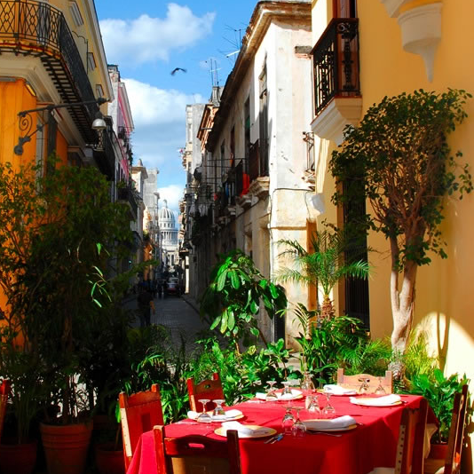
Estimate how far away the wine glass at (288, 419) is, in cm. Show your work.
Edges: (292, 408), (284, 432)
Actual size ≈ 14.5 cm
Size in pixels = sqrt((292 - 284)^2 + (432 - 408)^2) = 25 px
Focal length ≈ 760 px
Depth = focal length * actual size / size in pixels = 760 * 14.5 / 25 = 440.8 cm
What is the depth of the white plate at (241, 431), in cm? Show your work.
Edges: (215, 429), (276, 434)
Actual size ≈ 32.5 cm
Size in pixels = sqrt((276 - 215)^2 + (434 - 429)^2) = 61 px
Depth = focal length * actual size / size in pixels = 760 * 32.5 / 61 = 404.9 cm
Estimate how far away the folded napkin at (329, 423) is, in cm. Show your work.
Edges: (304, 428), (356, 421)
Actual size ≈ 28.6 cm
Size in pixels = sqrt((356 - 304)^2 + (428 - 421)^2) = 52 px
Depth = focal length * actual size / size in pixels = 760 * 28.6 / 52 = 418.0 cm
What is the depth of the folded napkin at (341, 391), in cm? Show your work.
Edges: (323, 389), (356, 392)
Actual size ≈ 24.2 cm
Size in pixels = sqrt((356 - 323)^2 + (392 - 389)^2) = 33 px
Depth = focal length * actual size / size in pixels = 760 * 24.2 / 33 = 557.3 cm
